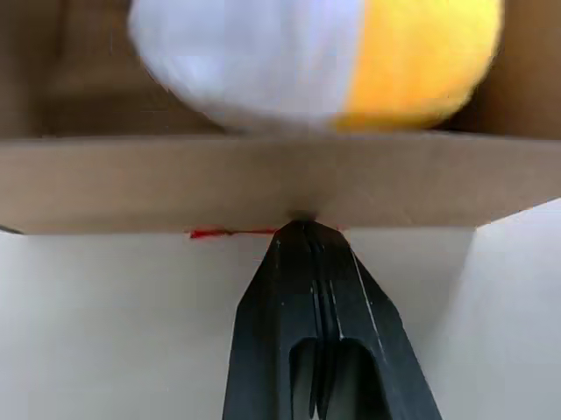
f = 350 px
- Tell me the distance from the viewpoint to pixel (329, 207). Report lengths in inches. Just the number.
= 3.3
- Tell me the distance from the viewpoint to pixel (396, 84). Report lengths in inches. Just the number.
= 3.1
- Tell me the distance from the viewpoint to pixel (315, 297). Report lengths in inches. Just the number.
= 2.5
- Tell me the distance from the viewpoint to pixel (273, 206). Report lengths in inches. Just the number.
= 3.2
